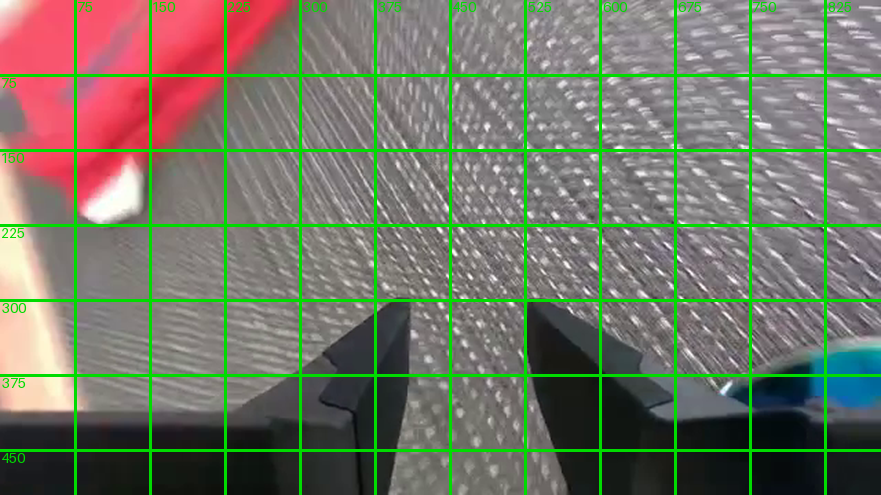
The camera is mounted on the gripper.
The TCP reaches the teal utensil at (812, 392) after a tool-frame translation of 4 inches right, 1 inch down and 0 inches forward.
